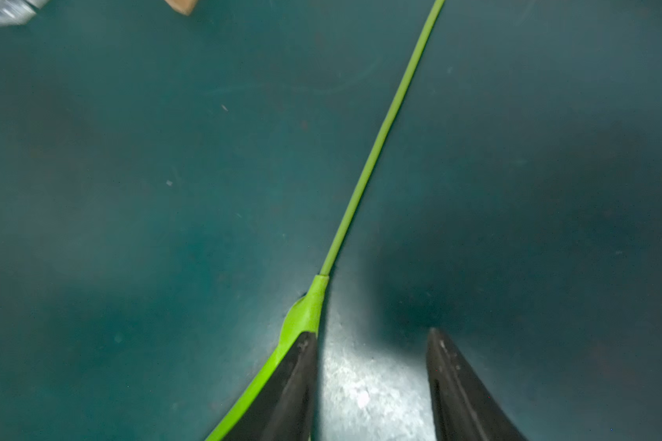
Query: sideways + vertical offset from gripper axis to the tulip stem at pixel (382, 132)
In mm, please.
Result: Right by 4mm and up by 54mm
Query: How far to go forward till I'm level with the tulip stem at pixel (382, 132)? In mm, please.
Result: Roughly 82mm
